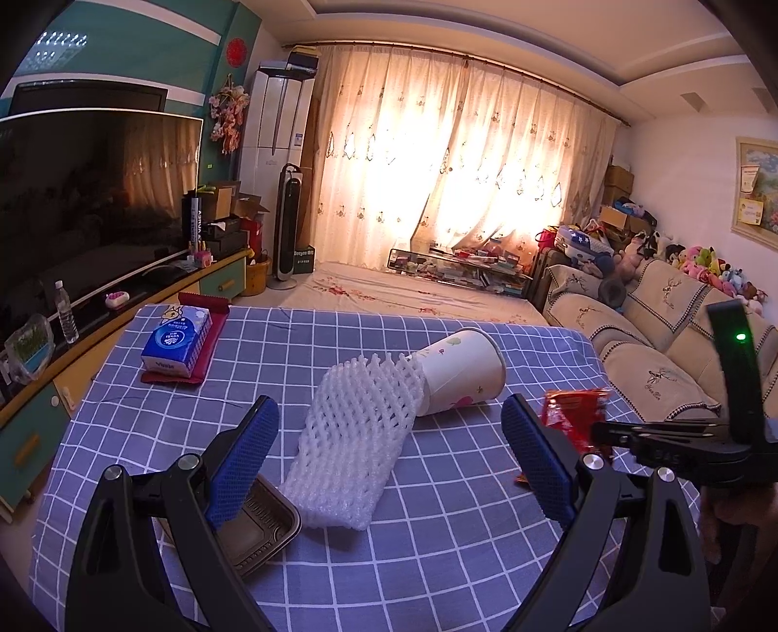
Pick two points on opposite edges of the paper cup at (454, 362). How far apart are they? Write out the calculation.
True size ≈ 6.4 cm
Endpoints: (448, 336), (465, 405)
Size in the image = √((465 − 448)² + (405 − 336)²) = 71 px
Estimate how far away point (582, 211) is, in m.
2.356
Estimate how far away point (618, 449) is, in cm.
22.7
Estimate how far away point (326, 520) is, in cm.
13.1
